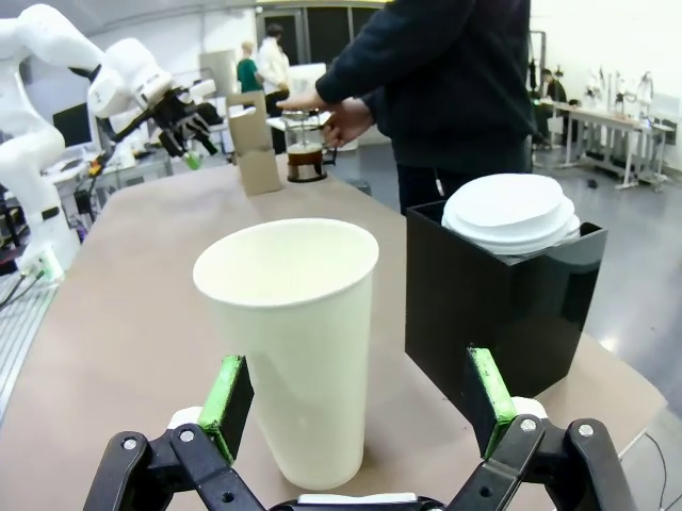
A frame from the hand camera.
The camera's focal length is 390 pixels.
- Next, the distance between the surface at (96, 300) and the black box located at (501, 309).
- 0.516 m.
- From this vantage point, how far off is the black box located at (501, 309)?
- 0.216 m.
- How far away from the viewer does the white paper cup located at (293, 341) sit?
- 0.157 m.
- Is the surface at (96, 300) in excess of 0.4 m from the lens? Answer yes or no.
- Yes.
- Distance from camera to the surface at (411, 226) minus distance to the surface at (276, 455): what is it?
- 0.064 m.
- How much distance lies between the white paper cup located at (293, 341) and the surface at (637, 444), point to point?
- 0.299 m.
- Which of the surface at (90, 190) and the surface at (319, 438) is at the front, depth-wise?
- The surface at (319, 438).
